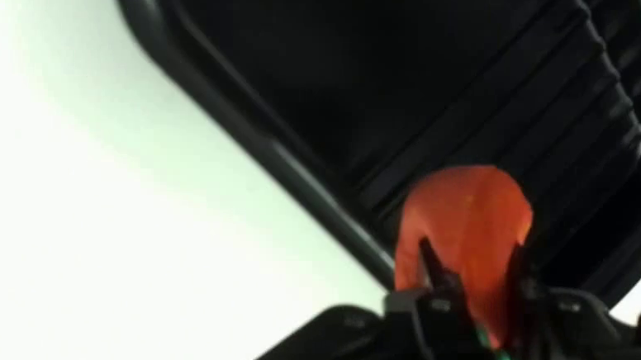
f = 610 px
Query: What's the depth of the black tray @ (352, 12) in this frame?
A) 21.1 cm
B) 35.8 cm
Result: A
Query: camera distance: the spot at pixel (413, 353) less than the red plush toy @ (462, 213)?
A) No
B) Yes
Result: B
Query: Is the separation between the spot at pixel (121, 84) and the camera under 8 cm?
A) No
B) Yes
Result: A
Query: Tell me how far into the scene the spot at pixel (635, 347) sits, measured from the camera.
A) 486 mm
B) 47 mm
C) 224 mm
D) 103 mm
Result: D
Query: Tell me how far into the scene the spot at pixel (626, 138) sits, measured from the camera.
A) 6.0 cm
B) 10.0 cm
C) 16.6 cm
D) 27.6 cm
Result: D
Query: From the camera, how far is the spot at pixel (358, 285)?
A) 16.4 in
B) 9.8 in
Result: B
